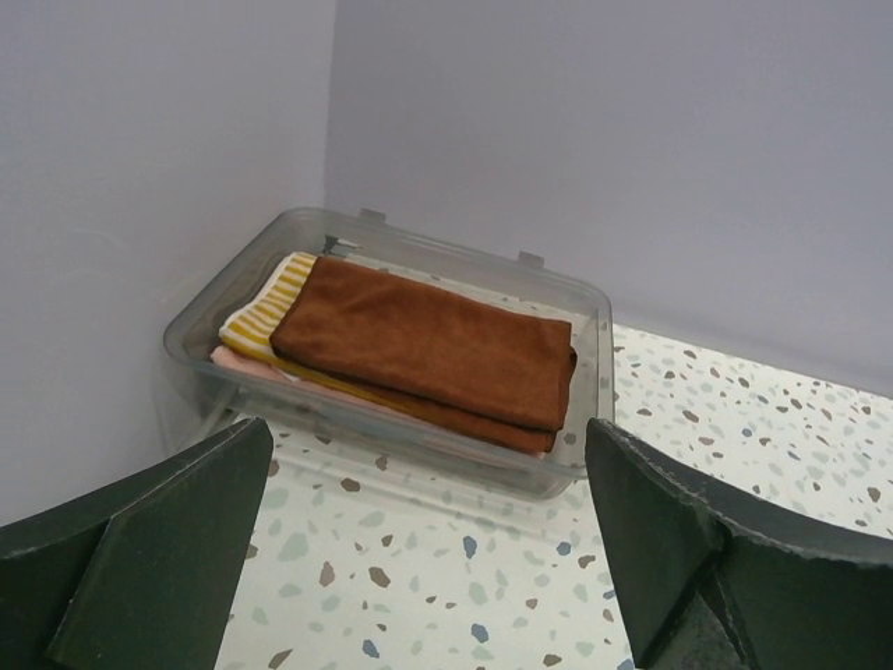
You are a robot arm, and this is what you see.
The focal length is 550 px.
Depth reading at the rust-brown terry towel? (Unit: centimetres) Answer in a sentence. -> The photo places the rust-brown terry towel at a depth of 56.6 cm.
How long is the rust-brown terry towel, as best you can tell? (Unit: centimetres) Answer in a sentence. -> The object referred to as the rust-brown terry towel is roughly 30.1 cm long.
